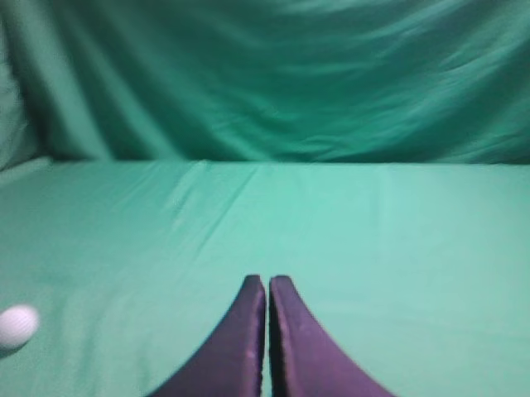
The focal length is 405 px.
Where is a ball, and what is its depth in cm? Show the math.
Position in the image: (16, 325)
Edge pixels: (19, 305), (19, 347)
Size in the image = 347 - 305 = 42 px
True size ≈ 4.4 cm
Distance from the camera = focal length · true size / size in the image = 405 · 4.4 / 42 = 42.4 cm
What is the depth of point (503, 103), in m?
0.613
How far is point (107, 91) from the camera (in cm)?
85.4
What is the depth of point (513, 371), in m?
0.337
